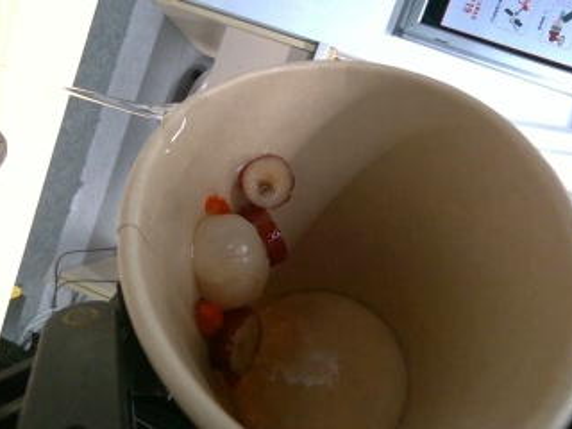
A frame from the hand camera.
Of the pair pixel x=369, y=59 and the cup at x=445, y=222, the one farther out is pixel x=369, y=59.
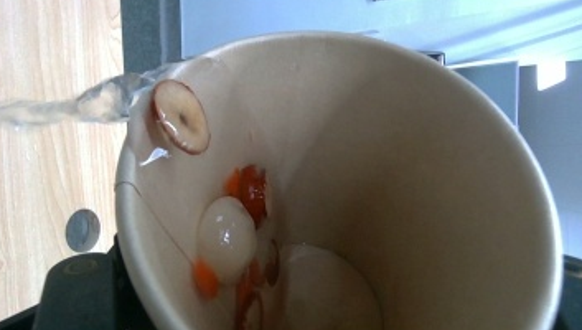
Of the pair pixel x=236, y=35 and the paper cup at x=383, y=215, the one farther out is pixel x=236, y=35.
